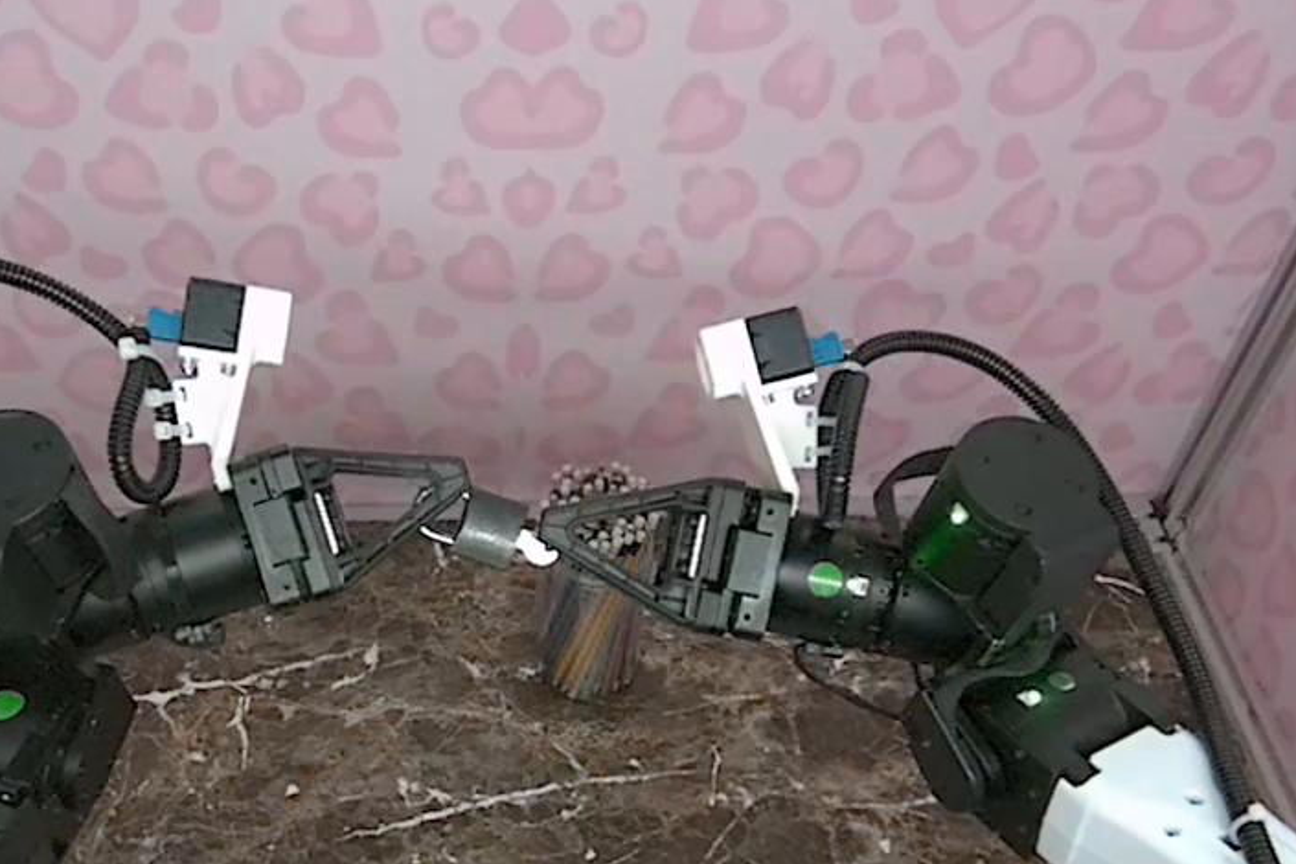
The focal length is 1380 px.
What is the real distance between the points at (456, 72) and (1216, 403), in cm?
70.4
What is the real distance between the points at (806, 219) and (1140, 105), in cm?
23.9
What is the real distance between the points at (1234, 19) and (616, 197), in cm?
42.8
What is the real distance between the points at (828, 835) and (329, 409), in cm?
53.9
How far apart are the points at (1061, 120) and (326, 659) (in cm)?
68.2
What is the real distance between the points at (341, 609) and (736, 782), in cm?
35.6
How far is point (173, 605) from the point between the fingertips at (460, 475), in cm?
14.1
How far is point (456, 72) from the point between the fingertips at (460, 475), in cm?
46.2
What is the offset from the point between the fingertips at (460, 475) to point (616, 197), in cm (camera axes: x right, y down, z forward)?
12.0, -25.5, 41.1
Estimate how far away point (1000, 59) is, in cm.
95.8
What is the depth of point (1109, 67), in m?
0.961
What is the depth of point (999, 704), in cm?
57.3
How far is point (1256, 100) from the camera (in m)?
0.977
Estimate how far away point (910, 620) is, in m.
0.601
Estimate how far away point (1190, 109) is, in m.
0.981
